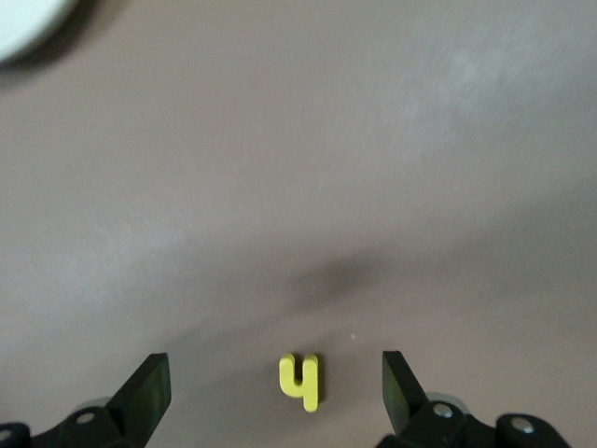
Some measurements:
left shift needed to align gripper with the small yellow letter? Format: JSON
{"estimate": false}
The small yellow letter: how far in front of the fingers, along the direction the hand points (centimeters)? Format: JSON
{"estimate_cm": 5.1}
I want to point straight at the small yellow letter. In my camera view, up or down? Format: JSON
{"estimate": "down"}
